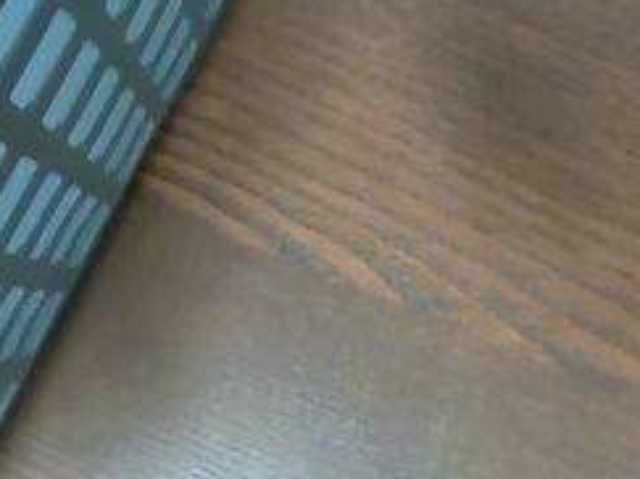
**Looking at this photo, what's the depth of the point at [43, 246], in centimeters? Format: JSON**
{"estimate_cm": 29.5}

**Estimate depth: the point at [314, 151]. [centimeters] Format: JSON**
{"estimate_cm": 39.3}

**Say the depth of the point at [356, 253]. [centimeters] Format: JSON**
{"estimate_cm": 38.4}

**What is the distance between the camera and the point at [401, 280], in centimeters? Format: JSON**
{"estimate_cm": 38.0}

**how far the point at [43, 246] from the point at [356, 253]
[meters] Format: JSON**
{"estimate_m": 0.138}

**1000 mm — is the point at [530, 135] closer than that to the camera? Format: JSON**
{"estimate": true}

